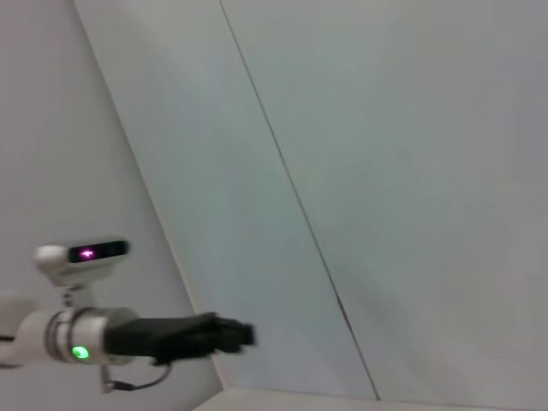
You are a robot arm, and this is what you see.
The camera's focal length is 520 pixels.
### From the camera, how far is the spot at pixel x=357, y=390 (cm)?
Looks like 72.8 cm.

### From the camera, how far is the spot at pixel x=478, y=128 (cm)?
Looks like 50.4 cm.

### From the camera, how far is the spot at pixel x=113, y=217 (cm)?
Looks like 94.0 cm.

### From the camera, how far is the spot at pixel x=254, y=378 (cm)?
Looks like 90.1 cm.

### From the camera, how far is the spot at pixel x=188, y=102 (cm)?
Looks like 81.3 cm.

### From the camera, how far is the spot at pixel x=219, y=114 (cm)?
Looks like 77.1 cm.

